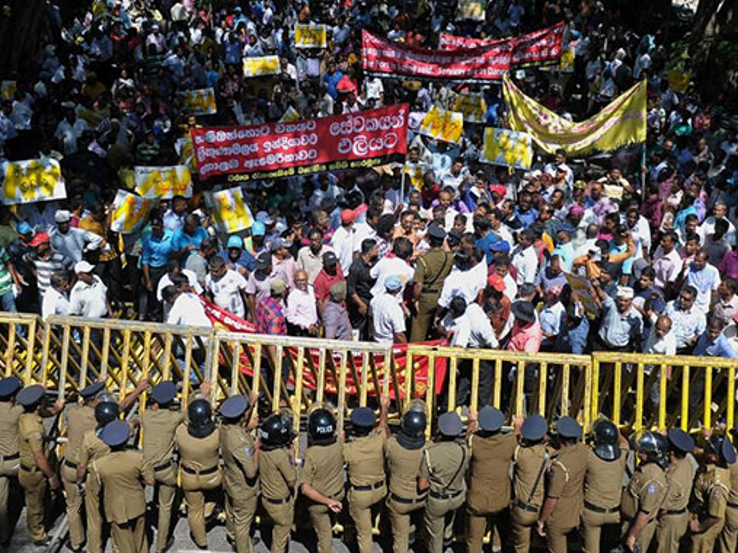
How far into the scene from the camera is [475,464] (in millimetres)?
7732

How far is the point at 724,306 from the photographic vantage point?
10.0 metres

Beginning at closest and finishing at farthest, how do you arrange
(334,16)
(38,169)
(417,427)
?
(417,427)
(38,169)
(334,16)

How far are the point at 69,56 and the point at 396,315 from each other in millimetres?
14872

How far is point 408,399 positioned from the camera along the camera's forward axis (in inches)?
355

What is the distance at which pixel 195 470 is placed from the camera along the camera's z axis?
7.81m

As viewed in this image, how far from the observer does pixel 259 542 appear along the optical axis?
846 centimetres

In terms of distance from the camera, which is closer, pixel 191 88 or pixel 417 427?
pixel 417 427

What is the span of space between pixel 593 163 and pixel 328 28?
8515mm

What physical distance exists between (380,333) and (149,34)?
15.0 meters

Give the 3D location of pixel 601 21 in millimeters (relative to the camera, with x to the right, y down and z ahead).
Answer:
(6266, -6886, 23106)

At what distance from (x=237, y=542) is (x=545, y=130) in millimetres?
9730

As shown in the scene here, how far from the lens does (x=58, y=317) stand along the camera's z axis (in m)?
9.03

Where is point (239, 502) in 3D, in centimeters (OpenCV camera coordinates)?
(-120, 209, 775)

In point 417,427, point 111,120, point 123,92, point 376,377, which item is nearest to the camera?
point 417,427

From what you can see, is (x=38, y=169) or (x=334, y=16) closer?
(x=38, y=169)

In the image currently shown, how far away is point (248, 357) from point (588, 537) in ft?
13.1

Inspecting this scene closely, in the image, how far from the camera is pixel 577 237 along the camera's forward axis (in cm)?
1157

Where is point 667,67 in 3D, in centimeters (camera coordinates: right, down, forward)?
(675, -473, 1949)

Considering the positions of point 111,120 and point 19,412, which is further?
point 111,120

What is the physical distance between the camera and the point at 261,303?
10206 millimetres

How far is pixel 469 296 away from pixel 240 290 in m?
2.91

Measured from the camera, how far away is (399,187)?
45.1ft
